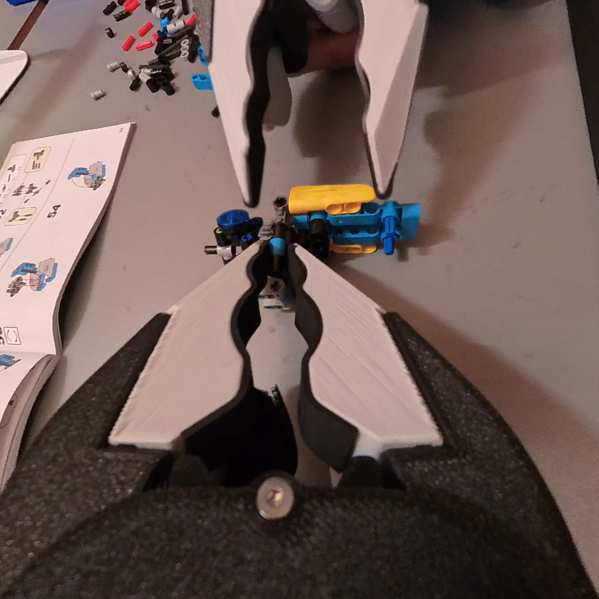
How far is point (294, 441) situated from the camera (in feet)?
0.51

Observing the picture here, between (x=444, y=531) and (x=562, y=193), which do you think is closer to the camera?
(x=444, y=531)

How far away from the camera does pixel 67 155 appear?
10.04 inches

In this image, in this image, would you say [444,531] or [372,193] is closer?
[444,531]

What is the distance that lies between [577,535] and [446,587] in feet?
0.39

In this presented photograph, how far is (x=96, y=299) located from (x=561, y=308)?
0.24m

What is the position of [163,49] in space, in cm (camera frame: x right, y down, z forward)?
(-11.9, -21.8, 27.4)

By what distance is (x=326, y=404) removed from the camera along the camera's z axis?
0.07m

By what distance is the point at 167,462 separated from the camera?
6.2 centimetres

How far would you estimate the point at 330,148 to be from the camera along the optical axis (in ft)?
0.67

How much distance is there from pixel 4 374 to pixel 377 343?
0.21 metres

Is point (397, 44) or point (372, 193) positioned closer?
point (397, 44)

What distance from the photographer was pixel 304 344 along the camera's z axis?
0.17 metres

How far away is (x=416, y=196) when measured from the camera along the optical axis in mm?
182

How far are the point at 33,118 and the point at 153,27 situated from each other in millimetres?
141

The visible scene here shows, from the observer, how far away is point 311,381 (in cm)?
7.7

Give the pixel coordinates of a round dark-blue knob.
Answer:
[232, 221]

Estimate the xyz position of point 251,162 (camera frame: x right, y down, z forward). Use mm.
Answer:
(-22, -61, 144)

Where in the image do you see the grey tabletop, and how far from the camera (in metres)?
(487, 312), 0.156 metres
